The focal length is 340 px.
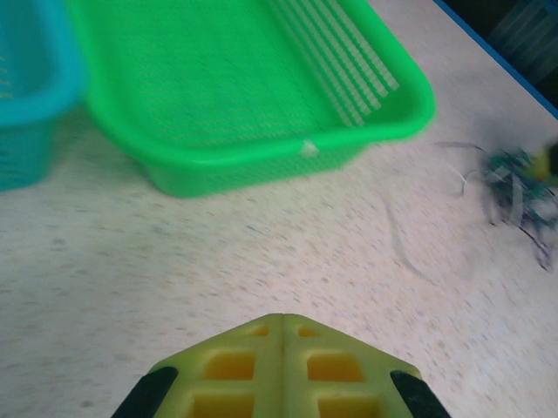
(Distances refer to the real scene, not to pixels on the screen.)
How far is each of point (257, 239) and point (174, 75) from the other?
0.621 feet

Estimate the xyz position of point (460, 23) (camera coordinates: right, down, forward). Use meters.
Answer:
(0.351, -0.357, 0.649)

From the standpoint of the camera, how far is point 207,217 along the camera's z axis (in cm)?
27.1

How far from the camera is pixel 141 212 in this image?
25.7 cm

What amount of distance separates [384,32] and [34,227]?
0.326m

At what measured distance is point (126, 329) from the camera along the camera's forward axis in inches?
8.42

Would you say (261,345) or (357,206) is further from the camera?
(357,206)

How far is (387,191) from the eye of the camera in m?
0.347

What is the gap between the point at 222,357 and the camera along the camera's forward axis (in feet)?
0.232

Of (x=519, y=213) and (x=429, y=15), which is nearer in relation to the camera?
(x=519, y=213)

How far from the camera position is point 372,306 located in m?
0.275

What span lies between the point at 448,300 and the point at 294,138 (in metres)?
0.211

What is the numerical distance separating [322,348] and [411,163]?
351mm

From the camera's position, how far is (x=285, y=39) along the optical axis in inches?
15.90

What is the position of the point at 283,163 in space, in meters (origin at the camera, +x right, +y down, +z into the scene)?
(0.004, -0.033, 0.250)

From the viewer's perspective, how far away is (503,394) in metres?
0.269

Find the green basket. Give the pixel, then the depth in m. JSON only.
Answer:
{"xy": [261, 157], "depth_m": 0.196}

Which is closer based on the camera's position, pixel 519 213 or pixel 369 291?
pixel 369 291
